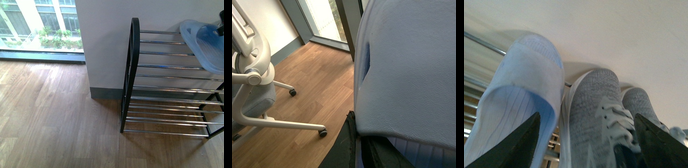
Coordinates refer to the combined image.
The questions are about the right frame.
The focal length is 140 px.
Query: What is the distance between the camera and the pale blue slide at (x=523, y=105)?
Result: Approximately 0.152 m.
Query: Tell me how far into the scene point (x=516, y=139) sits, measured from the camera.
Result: Roughly 0.071 m from the viewpoint.
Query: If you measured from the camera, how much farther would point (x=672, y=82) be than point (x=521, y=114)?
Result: Just about 0.095 m.
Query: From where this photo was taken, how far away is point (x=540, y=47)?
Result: The depth is 0.173 m.
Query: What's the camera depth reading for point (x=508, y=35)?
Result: Somewhere near 0.202 m.
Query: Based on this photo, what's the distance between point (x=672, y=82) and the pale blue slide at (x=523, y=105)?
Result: approx 0.248 m
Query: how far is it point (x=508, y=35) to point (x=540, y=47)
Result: I'd say 0.067 m.
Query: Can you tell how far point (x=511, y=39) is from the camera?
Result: I'd estimate 0.208 m.
